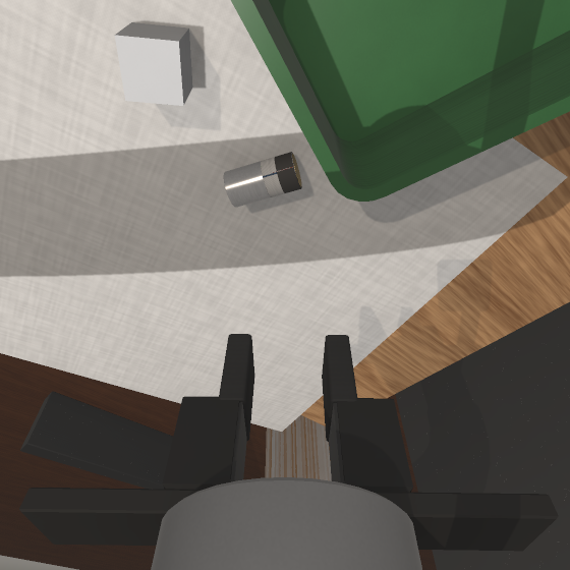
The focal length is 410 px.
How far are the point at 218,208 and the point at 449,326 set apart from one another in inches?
10.18

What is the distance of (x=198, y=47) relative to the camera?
0.808ft

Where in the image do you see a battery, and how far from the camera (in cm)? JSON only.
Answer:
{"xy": [263, 179], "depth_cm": 27.8}

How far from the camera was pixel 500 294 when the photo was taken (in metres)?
0.386

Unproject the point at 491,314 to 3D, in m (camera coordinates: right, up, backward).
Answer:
(0.202, -0.028, -0.404)

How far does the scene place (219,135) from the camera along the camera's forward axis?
0.283 m

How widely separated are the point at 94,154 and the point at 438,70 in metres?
0.236

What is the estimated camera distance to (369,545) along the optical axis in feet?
0.270

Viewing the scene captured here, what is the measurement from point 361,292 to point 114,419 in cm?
192.5

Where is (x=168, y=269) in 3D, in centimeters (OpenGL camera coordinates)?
(-10.3, 1.4, -36.3)

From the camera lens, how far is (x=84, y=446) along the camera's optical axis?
5.939ft

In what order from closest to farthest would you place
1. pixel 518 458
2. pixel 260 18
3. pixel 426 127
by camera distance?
1. pixel 260 18
2. pixel 426 127
3. pixel 518 458

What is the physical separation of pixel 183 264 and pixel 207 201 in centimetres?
6.9

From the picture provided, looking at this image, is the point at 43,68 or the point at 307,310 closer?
the point at 43,68

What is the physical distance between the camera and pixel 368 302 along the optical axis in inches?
15.43

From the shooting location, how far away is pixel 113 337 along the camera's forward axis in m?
0.423

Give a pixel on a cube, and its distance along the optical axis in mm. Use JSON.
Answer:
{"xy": [155, 63], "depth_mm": 222}

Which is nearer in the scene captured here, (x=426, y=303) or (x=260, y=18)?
(x=260, y=18)

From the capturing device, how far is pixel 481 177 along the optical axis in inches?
12.01
